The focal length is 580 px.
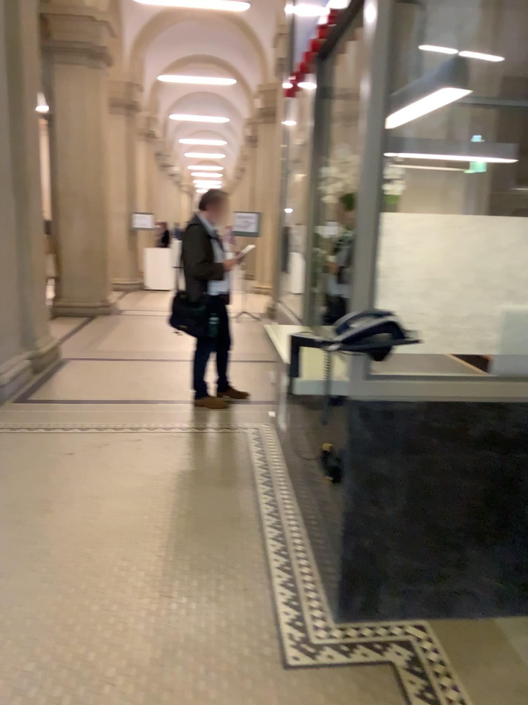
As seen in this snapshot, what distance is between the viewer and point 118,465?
3.74 meters

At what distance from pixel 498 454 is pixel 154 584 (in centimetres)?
152

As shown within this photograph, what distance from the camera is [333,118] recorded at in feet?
10.1

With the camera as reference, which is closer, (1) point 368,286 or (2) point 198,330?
(1) point 368,286

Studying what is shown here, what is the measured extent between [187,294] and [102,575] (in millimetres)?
2678

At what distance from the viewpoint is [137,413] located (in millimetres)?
4801

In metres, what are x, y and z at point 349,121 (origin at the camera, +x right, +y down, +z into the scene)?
(0.44, -1.19, 3.03)

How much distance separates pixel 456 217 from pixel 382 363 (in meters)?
0.58

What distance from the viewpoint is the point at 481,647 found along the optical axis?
2.19 m

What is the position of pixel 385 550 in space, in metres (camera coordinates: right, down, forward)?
(0.47, 0.78, 2.27)

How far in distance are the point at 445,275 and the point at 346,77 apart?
1.41 m

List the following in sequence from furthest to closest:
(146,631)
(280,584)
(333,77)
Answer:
(333,77) > (280,584) > (146,631)

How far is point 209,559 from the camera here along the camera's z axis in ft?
8.88

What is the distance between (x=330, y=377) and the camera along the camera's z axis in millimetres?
2074

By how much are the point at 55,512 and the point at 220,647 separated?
1365 mm

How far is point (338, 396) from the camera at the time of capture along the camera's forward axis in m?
2.13

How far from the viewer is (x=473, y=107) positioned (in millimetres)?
4109

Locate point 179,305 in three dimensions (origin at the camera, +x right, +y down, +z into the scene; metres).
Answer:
(-0.72, -0.37, 4.84)

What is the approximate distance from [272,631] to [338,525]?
468 mm

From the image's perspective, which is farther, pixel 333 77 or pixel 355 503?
pixel 333 77

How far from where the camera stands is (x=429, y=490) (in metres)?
2.23

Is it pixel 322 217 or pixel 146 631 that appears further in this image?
pixel 322 217

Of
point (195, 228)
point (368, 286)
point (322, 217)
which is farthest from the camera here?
point (195, 228)
